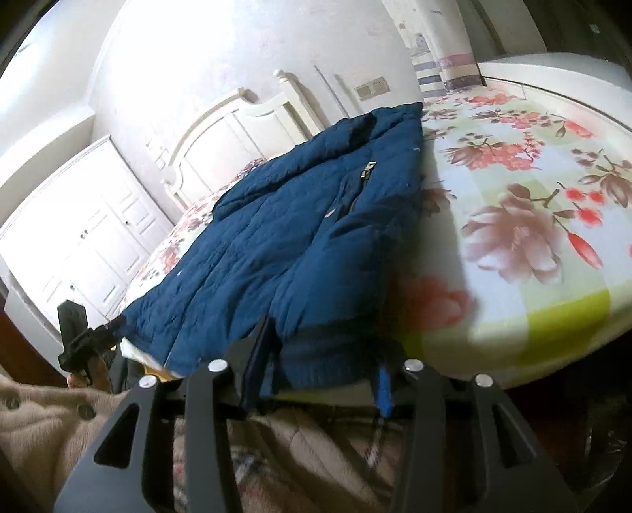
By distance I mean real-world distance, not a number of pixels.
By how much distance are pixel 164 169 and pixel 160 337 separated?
7.244 ft

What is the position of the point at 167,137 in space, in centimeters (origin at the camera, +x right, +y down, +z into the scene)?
(-126.1, -104.3, 160.3)

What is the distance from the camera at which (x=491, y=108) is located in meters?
0.27

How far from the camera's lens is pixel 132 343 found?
29.1 cm

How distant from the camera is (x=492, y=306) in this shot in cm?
10.3

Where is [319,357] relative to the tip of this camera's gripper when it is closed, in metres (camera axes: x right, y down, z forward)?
(0.001, 0.006, -0.030)

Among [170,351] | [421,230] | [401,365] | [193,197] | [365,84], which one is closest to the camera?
[401,365]

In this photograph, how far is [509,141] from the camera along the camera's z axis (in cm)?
18.5

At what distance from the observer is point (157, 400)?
0.06 meters

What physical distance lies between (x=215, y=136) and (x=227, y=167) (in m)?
0.27

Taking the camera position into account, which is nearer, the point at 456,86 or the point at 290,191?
the point at 290,191

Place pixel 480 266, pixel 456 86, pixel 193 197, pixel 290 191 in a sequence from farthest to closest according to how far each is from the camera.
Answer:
1. pixel 193 197
2. pixel 456 86
3. pixel 290 191
4. pixel 480 266

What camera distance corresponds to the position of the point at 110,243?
5.729 feet

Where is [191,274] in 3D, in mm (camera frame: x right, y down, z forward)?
(-195, 24, 348)

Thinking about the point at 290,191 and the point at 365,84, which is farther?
the point at 365,84

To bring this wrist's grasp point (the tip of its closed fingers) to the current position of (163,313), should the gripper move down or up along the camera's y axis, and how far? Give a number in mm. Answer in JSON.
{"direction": "down", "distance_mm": 41}

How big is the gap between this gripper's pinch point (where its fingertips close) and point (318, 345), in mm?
29

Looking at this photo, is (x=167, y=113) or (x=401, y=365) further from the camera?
(x=167, y=113)

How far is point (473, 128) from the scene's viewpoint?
0.25 meters

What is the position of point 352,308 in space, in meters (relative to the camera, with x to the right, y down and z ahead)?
(0.016, 0.021, 0.103)

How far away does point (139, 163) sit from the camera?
1901 millimetres

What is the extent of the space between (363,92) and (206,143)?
3.746ft

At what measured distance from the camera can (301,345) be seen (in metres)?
0.10

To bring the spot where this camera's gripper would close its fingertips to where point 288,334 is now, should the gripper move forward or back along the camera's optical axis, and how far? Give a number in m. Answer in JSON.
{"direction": "back", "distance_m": 0.024}

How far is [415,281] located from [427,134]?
0.29m

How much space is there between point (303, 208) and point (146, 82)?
217.7 cm

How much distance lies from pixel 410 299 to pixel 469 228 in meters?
0.07
